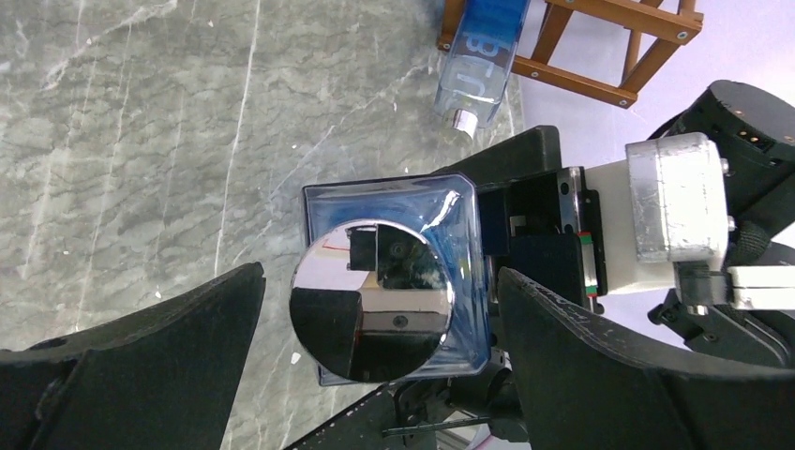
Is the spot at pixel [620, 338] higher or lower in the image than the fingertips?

lower

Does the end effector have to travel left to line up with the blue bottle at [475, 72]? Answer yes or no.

no

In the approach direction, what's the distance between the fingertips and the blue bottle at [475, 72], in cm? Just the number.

26.8

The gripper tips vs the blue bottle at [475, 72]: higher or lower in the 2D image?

lower

